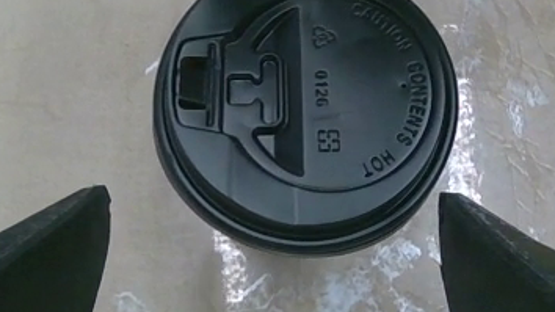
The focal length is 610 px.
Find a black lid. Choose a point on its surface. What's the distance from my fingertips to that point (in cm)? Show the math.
Where the fingertips would meet: pixel (272, 211), depth ≈ 14.8 cm
Black lid: pixel (304, 97), depth ≈ 17.1 cm
Forward = object depth − fingertip depth = 17.1 − 14.8 = 2.3 cm
Right of the fingertips ≈ 0.8 cm
Down from the fingertips ≈ -2.8 cm
Distance = √(forward² + right² + down²) = √(2.3² + 0.8² + (-2.8)²) = 3.7 cm
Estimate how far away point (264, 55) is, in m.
0.174
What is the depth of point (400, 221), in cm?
17.0
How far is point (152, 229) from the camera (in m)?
0.274
